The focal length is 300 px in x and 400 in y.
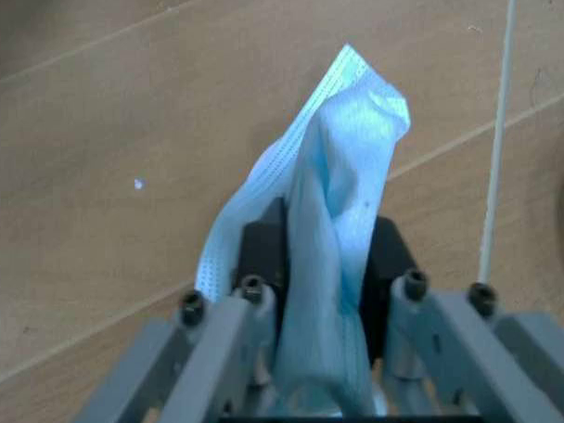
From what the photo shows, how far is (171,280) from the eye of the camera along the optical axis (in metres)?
0.191

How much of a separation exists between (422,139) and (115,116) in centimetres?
23.1

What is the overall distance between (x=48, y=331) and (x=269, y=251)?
17.0cm

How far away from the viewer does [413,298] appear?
9.1 cm

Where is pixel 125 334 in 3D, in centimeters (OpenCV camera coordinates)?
(-9.7, 5.7, 18.2)

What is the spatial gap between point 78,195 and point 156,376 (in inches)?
7.54

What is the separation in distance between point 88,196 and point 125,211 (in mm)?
33

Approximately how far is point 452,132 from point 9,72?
1.150 ft

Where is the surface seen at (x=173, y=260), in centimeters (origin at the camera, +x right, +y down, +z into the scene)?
(-7.1, 2.4, 19.6)

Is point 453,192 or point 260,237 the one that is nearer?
point 260,237

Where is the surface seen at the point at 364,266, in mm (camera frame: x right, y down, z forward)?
(29, 15, 106)

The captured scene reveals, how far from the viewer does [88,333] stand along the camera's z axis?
0.605ft

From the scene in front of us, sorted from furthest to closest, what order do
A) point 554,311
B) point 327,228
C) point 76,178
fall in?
1. point 76,178
2. point 554,311
3. point 327,228

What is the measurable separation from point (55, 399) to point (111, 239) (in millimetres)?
77

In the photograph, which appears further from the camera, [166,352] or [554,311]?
[554,311]

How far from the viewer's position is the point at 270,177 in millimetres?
162

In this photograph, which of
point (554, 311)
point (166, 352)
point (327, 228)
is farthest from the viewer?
point (554, 311)

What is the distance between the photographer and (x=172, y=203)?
209mm

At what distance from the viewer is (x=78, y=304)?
7.51 inches

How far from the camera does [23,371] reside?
0.590ft

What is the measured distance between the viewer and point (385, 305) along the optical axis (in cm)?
9.8

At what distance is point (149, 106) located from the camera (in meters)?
0.236
